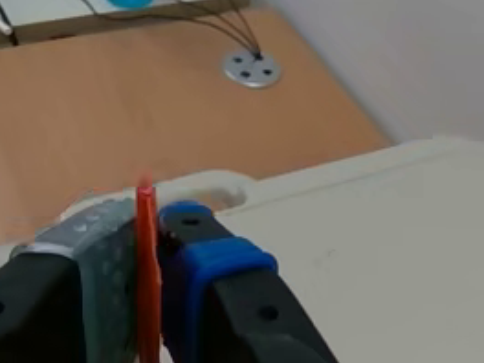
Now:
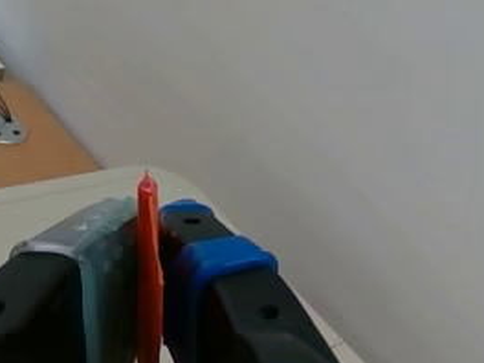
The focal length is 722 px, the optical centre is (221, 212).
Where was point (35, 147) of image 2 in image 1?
[291, 91]
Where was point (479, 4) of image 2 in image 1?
out of view
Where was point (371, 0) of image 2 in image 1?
out of view
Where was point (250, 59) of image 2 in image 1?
out of view
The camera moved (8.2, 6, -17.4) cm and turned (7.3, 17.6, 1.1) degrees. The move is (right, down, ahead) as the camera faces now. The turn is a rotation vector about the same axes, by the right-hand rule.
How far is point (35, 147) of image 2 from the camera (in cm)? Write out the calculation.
Match in image 1: (291, 91)
Lens distortion: small
Corrected for the turn = (291, 91) rotated by (-7.3, -17.6, -1.1) degrees = (65, 184)
Shift in y = 184 - 147 = 37 px
Pixels from centre = 184 - 212 = -28 px
Depth = (focal length · move down - pixels from centre · move ahead) / shift = (722 · 6 - (-28) · (-17.4)) / 37 = (4332 - 487.2) / 37 = 3844.8 / 37 = 103.9 cm
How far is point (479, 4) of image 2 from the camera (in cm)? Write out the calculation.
Match in image 1: out of view, so can't triangulate
Estimated depth ≈ 63.4 cm
